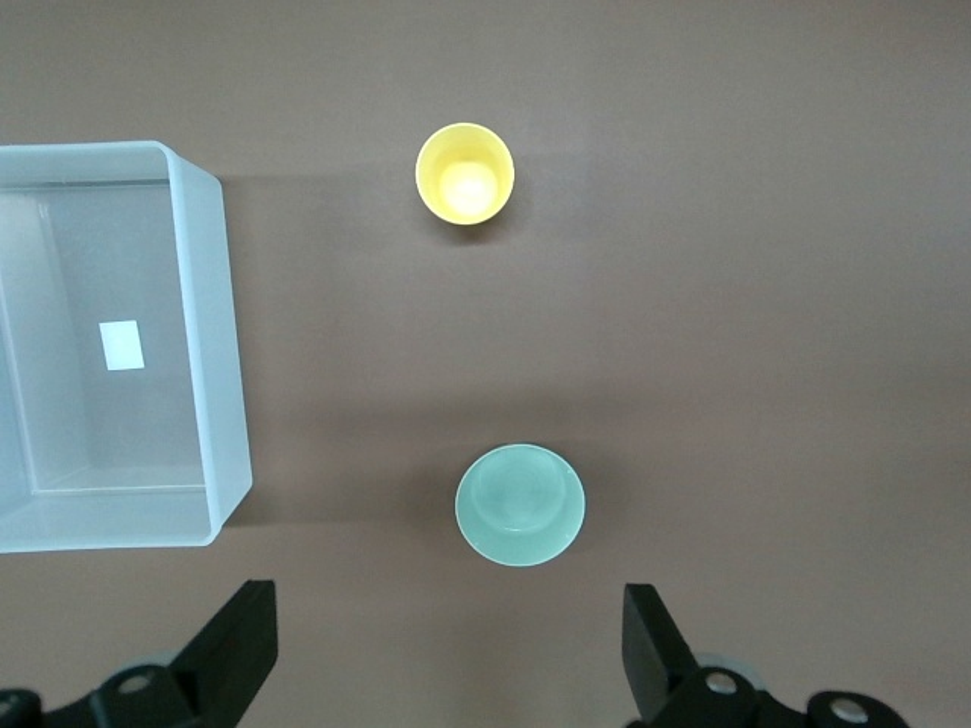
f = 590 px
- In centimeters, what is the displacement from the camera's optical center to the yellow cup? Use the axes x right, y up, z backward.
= [-2.4, 18.2, -53.4]
